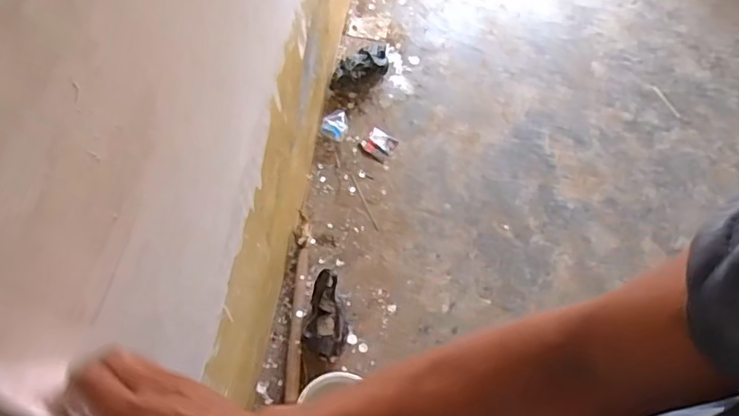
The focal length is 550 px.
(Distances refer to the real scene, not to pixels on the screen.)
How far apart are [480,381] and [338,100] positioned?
4.346 ft

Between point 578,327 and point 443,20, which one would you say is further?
point 443,20

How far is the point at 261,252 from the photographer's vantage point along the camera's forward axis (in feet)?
3.58

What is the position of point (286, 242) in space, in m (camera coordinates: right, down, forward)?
(-0.206, 0.086, 1.353)

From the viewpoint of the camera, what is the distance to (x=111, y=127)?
0.45 meters

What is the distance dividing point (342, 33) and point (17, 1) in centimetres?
148.2

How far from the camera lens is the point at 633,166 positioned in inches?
62.24

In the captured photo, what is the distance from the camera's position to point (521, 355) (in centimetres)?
34.1

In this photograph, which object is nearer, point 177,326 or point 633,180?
point 177,326

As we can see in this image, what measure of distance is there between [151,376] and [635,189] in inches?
58.89

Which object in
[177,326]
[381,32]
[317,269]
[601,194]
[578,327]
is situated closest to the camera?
[578,327]

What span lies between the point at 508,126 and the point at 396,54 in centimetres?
40.0

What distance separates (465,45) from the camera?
1738 mm

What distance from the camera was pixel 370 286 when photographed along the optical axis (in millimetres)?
1396

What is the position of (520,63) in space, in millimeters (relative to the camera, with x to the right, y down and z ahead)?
(459, -441, 1714)

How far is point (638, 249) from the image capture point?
59.54 inches

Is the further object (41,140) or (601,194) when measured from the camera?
(601,194)

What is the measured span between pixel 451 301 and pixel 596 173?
1.827ft

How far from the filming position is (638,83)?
1696mm

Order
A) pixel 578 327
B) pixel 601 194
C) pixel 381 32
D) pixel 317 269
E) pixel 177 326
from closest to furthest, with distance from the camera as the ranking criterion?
pixel 578 327, pixel 177 326, pixel 317 269, pixel 601 194, pixel 381 32

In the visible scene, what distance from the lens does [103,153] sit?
44.1cm

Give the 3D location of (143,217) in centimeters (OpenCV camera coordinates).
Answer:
(-23.0, 1.0, 55.0)

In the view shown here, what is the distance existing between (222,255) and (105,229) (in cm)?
35.8
